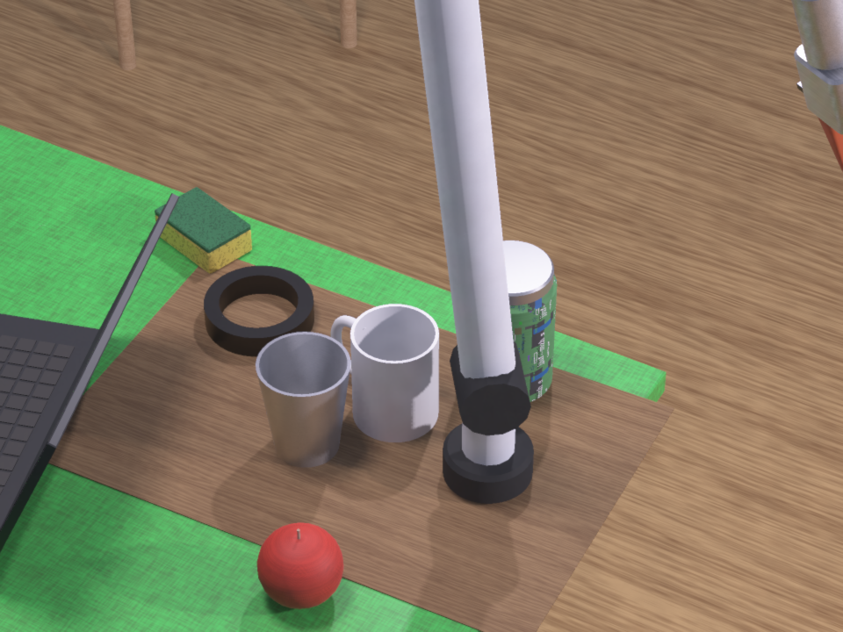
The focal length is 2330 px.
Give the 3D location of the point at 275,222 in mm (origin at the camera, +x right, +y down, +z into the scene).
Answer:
(-229, -147, 3651)

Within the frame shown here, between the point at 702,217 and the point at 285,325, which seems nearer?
the point at 285,325

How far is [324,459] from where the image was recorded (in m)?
2.092

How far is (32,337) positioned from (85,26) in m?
1.930

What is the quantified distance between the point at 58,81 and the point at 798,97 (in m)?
1.245

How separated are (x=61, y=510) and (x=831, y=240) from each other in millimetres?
1852

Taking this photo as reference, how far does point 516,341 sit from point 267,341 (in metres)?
0.251

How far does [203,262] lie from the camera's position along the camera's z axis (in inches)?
90.08

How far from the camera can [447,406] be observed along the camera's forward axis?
2151mm

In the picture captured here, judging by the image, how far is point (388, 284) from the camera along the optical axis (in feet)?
7.485

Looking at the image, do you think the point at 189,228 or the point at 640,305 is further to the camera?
the point at 640,305

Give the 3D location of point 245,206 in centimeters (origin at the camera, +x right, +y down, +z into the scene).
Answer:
(-27.8, -17.3, 368.1)

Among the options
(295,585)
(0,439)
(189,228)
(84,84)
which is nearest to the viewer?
(295,585)

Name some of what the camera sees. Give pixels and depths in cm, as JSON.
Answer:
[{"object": "cup", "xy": [304, 395], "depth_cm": 201.8}, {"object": "mug", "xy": [393, 371], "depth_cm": 205.8}]

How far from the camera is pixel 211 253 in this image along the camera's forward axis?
2.275 meters

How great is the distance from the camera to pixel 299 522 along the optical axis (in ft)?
6.459

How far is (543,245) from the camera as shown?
3609 millimetres

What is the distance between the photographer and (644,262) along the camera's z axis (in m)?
3.579
